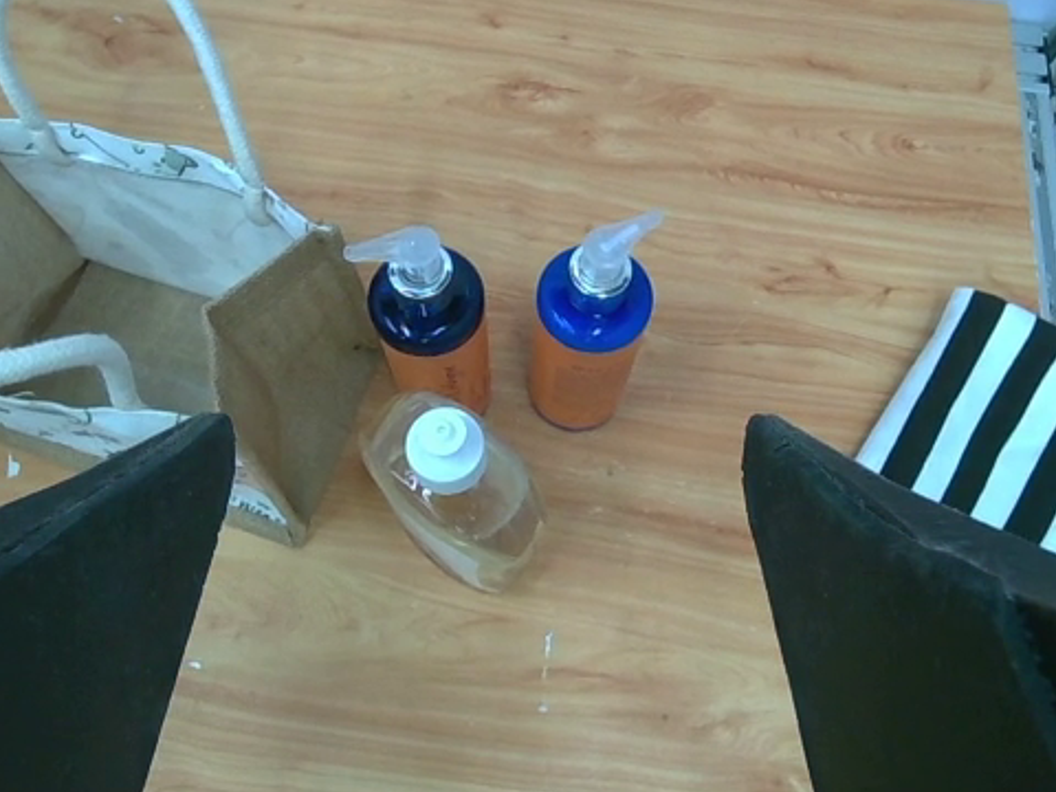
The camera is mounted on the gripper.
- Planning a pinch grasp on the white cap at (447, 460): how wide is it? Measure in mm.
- 29 millimeters
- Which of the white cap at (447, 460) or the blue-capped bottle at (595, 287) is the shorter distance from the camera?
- The white cap
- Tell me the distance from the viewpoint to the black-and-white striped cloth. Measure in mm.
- 499 millimeters
